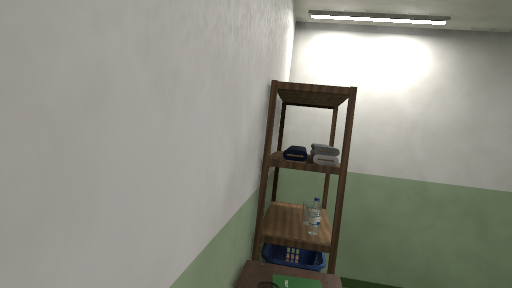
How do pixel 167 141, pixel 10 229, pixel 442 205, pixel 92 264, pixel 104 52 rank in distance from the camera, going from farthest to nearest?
pixel 442 205, pixel 167 141, pixel 92 264, pixel 104 52, pixel 10 229

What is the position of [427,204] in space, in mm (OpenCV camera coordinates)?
(1708, 603, 3040)

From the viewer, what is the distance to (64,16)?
271 millimetres

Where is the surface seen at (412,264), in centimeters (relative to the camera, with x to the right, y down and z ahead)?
(157.7, 121.5, 307.6)

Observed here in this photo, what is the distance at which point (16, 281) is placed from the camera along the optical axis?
25.4 centimetres

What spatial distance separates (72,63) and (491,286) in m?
3.924

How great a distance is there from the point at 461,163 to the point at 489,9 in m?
1.383

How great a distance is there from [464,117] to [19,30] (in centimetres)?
351.9

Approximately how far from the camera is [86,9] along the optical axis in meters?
0.296

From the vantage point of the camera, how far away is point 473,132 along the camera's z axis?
2958mm

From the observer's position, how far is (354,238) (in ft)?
10.359

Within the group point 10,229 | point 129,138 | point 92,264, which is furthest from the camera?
point 129,138

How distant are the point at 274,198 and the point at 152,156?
7.028 ft

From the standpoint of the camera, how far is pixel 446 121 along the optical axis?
2993 mm

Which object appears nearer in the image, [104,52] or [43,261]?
[43,261]

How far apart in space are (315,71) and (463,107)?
1.469 meters

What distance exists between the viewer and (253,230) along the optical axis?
5.712ft

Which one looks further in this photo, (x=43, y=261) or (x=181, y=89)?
(x=181, y=89)

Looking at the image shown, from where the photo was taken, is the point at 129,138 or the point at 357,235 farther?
the point at 357,235

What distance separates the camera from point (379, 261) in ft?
10.252

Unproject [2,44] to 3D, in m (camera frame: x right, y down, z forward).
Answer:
(-0.183, -0.072, 0.220)

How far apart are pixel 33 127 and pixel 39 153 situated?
2.3cm

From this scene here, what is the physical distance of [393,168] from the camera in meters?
3.080
